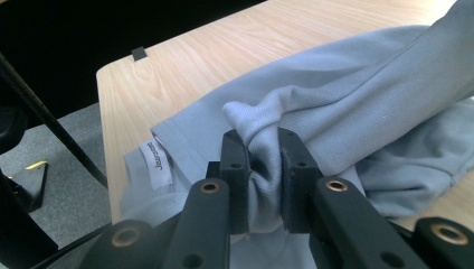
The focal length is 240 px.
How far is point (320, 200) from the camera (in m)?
0.065
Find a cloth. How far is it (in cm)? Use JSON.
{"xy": [365, 92], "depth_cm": 11.2}
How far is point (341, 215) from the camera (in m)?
0.056
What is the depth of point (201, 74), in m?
0.304
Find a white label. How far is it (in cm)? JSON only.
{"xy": [152, 148], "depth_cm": 18.5}
